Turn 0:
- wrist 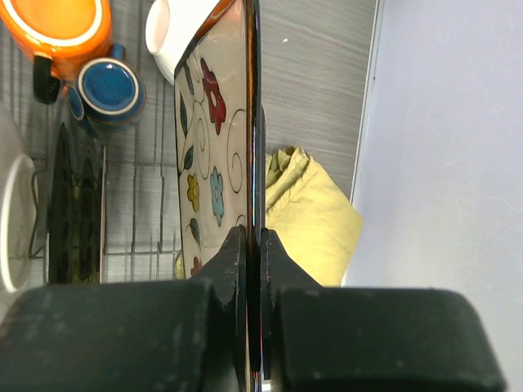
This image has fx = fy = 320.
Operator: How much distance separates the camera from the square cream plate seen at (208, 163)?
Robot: 20.2 cm
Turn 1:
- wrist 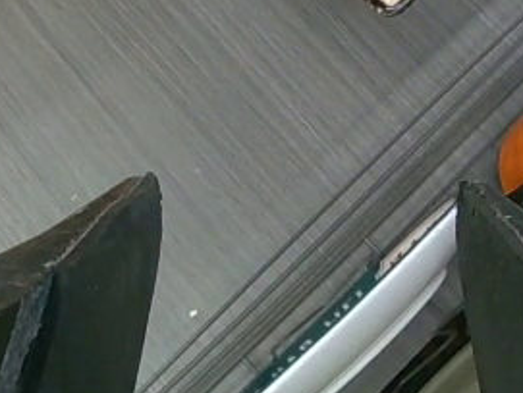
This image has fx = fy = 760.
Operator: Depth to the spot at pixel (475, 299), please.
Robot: 13.1 cm
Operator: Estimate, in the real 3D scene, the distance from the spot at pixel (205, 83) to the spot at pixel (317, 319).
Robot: 18.3 cm
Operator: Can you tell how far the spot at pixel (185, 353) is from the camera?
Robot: 50.7 cm
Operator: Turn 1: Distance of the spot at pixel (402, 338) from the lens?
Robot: 50.5 cm
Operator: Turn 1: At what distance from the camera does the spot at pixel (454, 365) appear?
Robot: 45.0 cm
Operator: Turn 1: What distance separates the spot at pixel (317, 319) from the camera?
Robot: 50.6 cm
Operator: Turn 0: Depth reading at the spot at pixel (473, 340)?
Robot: 3.1 cm
